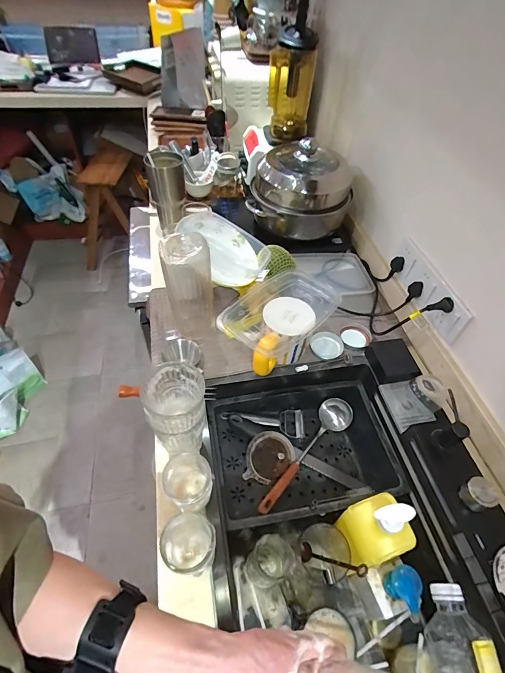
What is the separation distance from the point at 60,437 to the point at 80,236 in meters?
1.38

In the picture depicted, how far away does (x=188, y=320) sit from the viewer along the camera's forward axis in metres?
0.72

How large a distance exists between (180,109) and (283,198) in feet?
3.23

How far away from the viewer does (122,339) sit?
177.1 centimetres

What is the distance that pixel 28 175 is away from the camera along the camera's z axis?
1976 millimetres

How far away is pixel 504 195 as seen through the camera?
68.7cm

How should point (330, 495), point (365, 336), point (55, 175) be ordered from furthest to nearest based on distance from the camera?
point (55, 175) → point (365, 336) → point (330, 495)

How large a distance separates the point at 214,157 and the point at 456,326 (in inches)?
31.65

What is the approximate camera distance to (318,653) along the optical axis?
31.3 centimetres

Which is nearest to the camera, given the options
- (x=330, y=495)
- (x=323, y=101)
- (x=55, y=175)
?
(x=330, y=495)

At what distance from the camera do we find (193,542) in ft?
1.60

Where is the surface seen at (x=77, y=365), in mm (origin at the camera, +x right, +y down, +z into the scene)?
(-913, 149, 1812)

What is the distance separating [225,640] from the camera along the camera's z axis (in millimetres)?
298

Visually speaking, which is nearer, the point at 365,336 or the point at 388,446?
the point at 388,446

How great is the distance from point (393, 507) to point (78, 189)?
2.09 meters

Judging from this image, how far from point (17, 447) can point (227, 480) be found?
1.10 metres

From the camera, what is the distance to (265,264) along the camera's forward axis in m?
0.72

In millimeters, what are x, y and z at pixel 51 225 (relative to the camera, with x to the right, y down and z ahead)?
(-1236, -685, 2140)

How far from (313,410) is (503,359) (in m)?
0.36

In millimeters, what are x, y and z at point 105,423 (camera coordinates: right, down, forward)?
(-582, 346, 1377)

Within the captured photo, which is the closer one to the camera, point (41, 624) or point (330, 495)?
point (41, 624)

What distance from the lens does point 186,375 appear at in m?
0.49
